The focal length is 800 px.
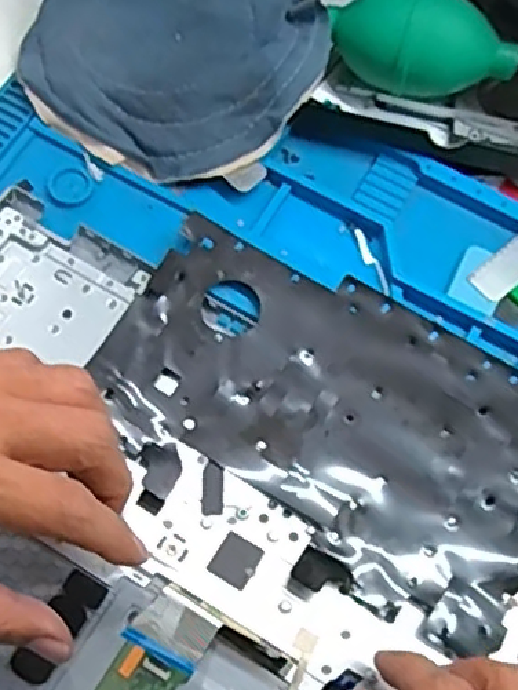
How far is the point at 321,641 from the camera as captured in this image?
1.127 feet

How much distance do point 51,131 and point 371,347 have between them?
212mm

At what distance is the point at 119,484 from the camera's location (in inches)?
12.19

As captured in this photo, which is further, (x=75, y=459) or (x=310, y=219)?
(x=310, y=219)

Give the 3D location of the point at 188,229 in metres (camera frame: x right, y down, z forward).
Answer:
(-0.038, -0.057, 0.420)

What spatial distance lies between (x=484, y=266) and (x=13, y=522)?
0.290 metres

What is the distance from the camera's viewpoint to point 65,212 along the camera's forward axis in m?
0.433

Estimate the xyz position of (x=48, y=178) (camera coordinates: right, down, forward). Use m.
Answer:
(-0.115, -0.088, 0.439)

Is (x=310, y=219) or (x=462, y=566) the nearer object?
(x=462, y=566)

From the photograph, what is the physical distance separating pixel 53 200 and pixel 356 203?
164mm

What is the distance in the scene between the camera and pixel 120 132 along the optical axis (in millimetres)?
448

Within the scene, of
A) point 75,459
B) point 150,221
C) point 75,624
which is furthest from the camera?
point 150,221

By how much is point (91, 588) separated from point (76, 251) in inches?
6.93

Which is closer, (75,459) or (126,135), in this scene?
(75,459)

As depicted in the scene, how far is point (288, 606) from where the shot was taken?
0.349m

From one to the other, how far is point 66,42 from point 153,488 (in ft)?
0.847

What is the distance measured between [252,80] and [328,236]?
3.64 inches

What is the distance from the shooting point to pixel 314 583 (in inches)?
13.77

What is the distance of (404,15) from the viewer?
43.0 centimetres

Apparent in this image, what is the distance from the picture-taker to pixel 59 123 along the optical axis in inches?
17.73

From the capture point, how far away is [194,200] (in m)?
0.445

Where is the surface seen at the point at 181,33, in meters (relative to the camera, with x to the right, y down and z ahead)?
(-0.045, -0.166, 0.462)

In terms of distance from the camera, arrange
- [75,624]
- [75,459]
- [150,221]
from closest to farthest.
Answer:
[75,459] → [75,624] → [150,221]
